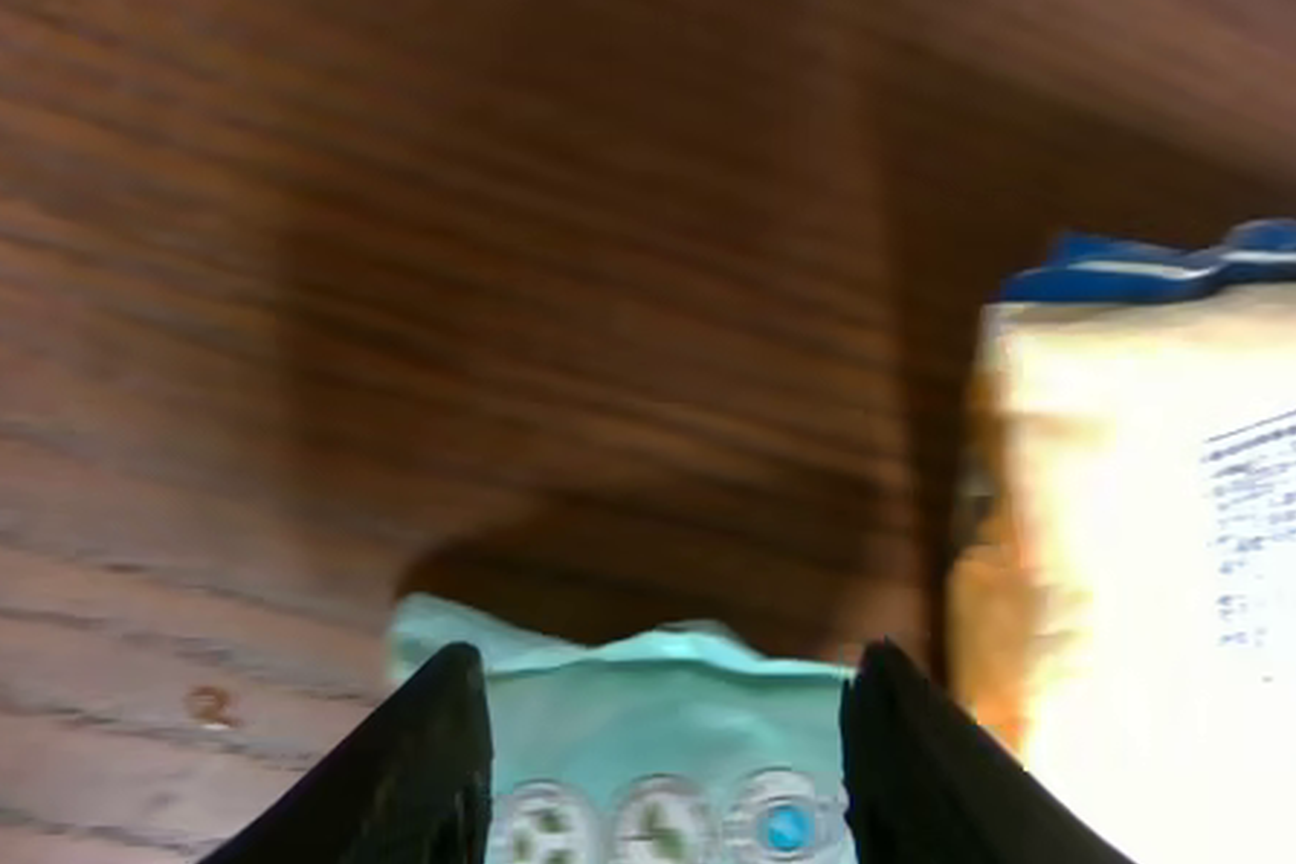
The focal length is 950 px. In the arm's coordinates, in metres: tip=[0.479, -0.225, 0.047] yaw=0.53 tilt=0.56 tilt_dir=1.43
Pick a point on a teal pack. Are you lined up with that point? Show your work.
Teal pack: pixel (662, 732)
Where the gripper would land: (533, 579)
Error right in the image ≈ 0.012 m
Error up in the image ≈ -0.015 m
Image right, in the arm's axes = (cos(yaw), sin(yaw)) = (cos(0.53), sin(0.53)) = (0.863, 0.506)
Image up, in the arm's axes = (-sin(yaw), cos(yaw)) = (-0.506, 0.863)
Move = error right × image right + error up × image up = 0.012 × (0.863, 0.506) + (-0.015) × (-0.506, 0.863) = (0.018, -0.007) m
Target = tip + move = (0.479, -0.225) + (0.018, -0.007) = (0.497, -0.232) m
Length of the move = √(0.018² + (-0.007)²) = 0.019 m
Lined up (within 0.02 m)? 0.019 < 0.02, so yes
